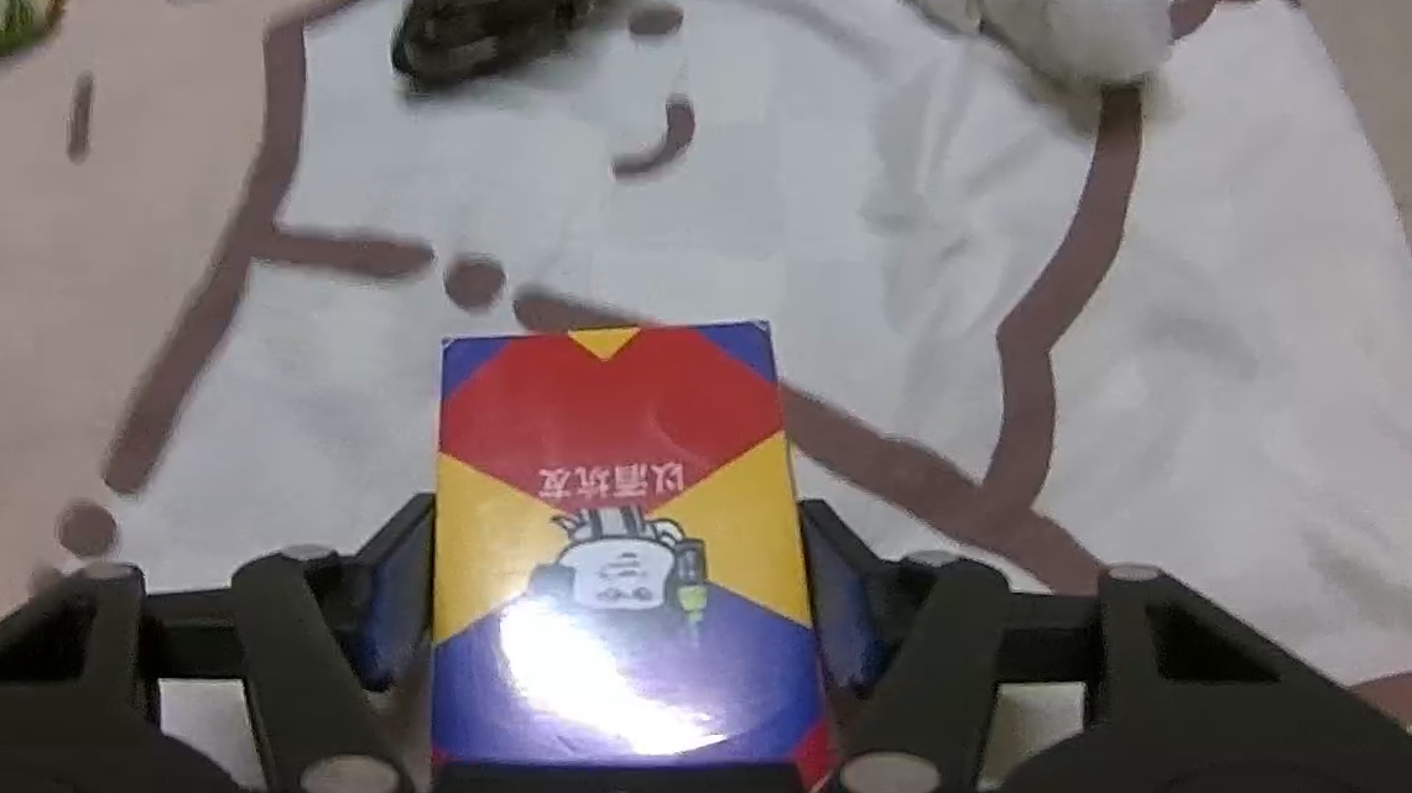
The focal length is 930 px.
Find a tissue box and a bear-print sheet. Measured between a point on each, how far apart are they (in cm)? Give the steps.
Tissue box: pixel (618, 521), depth: about 11.9 cm
Bear-print sheet: pixel (136, 286), depth: about 19.6 cm
Difference across the image: about 11.8 cm
Depth difference = 19.6 - 11.9 = 7.7 cm
Straight-line distance = sqrt(difference across the image^2 + depth difference^2) = sqrt(11.8^2 + 7.7^2) = 14.1 cm
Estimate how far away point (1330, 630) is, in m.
0.136
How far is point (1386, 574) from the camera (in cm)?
13.7
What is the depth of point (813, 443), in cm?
17.2
